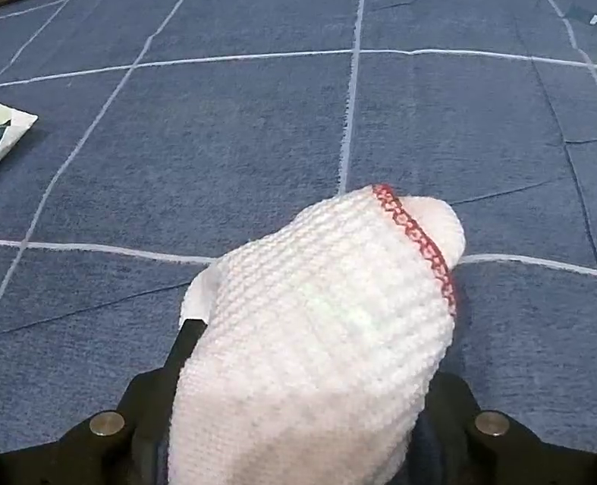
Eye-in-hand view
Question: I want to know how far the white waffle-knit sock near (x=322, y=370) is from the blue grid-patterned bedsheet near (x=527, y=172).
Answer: The distance of the white waffle-knit sock near (x=322, y=370) from the blue grid-patterned bedsheet near (x=527, y=172) is about 11.9cm.

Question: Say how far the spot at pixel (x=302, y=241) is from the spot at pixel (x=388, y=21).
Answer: distance from the spot at pixel (x=302, y=241) to the spot at pixel (x=388, y=21) is roughly 18.1cm

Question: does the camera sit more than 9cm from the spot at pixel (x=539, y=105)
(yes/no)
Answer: Yes.

